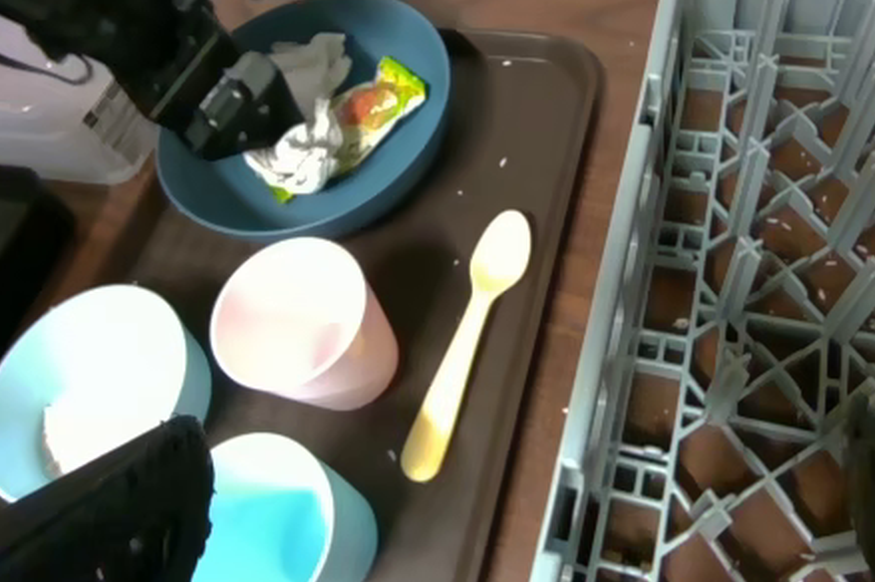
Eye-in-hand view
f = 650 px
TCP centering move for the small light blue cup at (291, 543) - Left 11cm; down 21cm.
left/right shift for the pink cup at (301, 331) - Left 11cm.
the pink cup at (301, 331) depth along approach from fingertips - 22cm.
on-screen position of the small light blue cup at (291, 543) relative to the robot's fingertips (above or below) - Below.
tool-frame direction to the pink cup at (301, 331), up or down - Down.
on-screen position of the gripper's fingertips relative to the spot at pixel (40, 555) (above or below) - Above.
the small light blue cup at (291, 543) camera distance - 33cm.
